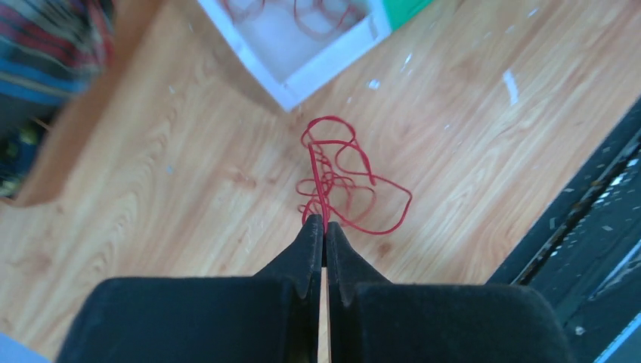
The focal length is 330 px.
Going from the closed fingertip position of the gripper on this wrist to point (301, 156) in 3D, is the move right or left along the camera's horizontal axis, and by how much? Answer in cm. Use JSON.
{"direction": "left", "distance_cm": 2.5}

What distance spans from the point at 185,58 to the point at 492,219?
0.362m

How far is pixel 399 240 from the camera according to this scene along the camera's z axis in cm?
35.4

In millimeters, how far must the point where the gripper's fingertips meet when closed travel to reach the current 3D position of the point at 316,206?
203

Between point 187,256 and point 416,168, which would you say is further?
point 187,256

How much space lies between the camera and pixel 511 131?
33.2cm

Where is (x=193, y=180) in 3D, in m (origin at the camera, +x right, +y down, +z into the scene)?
(-0.143, -0.005, 0.351)

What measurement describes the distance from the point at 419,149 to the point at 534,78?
0.132 meters

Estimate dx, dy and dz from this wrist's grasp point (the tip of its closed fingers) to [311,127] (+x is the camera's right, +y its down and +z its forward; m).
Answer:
(-0.015, -0.078, 0.188)

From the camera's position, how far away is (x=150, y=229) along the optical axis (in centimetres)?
36.2

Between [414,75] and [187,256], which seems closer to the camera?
[414,75]

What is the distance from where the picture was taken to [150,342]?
0.031 m

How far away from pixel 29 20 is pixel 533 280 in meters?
0.499

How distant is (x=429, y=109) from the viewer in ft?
1.085

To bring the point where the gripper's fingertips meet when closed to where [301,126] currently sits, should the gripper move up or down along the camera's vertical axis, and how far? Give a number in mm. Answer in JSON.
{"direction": "up", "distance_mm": 79}

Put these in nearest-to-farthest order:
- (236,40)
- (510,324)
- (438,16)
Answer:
(510,324) → (236,40) → (438,16)

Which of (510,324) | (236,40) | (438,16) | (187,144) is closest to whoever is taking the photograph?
(510,324)

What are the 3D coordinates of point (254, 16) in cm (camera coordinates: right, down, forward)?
(-7.0, -16.5, 31.7)

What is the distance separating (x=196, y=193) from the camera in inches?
13.90

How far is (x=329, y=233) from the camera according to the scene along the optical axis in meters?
0.122

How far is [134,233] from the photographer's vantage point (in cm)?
36.3

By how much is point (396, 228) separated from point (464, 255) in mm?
82

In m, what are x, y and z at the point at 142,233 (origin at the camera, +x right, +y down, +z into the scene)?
(-0.206, 0.054, 0.362)

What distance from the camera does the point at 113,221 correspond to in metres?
0.361

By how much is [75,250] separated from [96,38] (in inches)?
9.75

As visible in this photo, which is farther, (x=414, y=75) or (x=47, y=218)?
(x=47, y=218)

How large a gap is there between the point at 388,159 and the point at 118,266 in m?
0.328
